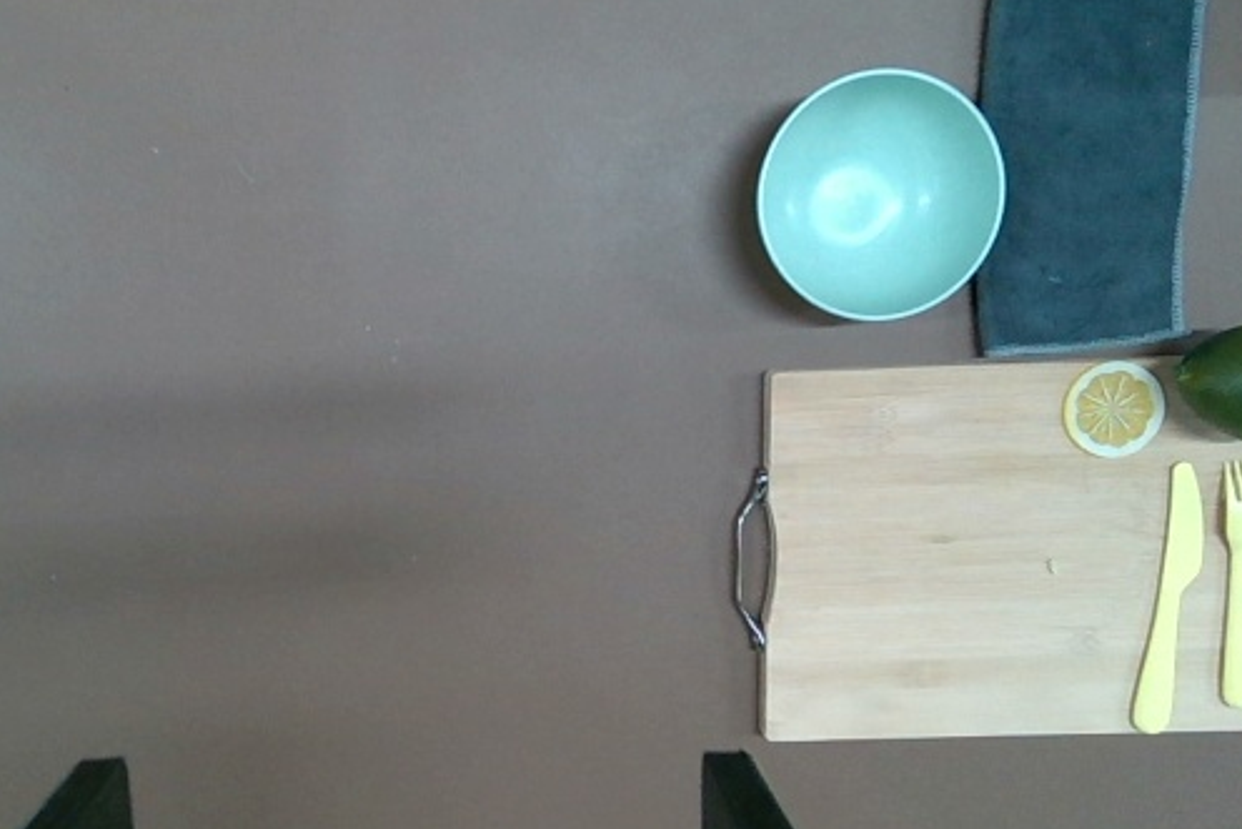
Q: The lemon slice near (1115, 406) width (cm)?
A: It's about 5.8 cm across.
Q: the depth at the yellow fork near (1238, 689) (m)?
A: 0.601 m or so.
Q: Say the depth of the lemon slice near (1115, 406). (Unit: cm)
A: Approximately 57.4 cm.
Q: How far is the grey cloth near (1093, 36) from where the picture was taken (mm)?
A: I'd say 552 mm.
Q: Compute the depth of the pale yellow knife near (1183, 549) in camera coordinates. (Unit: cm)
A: It's about 58.9 cm away.
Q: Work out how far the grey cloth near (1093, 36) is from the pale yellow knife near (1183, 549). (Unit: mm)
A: Close to 313 mm.
